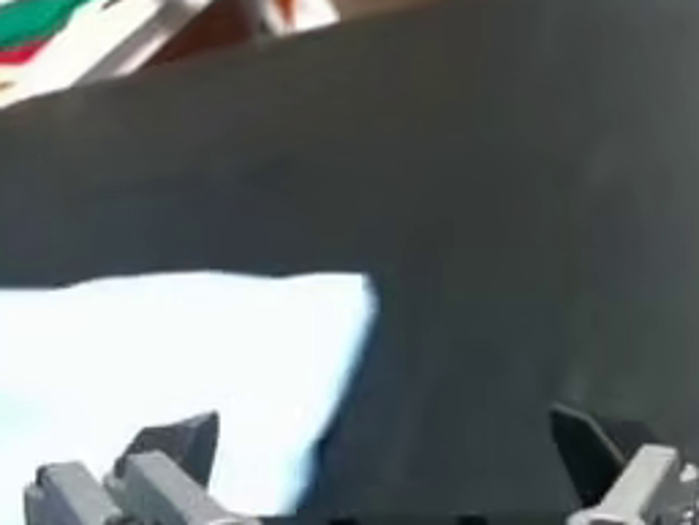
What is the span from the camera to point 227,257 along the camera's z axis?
449 millimetres

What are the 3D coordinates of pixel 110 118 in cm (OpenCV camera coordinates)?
(-18.7, -11.2, 69.1)

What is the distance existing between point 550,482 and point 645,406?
1.52 inches

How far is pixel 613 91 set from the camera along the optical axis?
435 mm

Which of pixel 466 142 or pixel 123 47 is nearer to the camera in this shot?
pixel 466 142

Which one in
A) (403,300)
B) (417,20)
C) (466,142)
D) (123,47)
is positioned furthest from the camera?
(123,47)

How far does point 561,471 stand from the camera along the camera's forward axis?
10.54 inches

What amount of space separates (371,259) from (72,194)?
0.912 ft

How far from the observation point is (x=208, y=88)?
660mm

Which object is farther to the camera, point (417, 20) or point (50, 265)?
point (417, 20)

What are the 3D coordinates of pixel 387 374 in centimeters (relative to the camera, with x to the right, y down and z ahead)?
(1.4, 4.1, 33.3)

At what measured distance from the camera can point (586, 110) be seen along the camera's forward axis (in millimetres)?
430

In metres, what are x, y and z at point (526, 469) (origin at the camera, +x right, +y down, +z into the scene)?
(0.053, 0.062, 0.274)

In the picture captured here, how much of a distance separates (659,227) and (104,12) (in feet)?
2.823

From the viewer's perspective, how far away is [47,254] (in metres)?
0.530

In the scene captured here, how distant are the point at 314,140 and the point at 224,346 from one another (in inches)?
8.16

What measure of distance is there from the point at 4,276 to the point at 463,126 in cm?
28.5

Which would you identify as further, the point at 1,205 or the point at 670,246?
the point at 1,205

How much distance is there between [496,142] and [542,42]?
0.344 ft

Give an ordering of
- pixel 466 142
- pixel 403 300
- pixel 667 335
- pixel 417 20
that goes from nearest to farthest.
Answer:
pixel 667 335, pixel 403 300, pixel 466 142, pixel 417 20

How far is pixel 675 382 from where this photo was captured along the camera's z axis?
27.9cm

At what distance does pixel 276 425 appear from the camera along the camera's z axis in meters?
0.308

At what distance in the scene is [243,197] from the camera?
0.497 meters
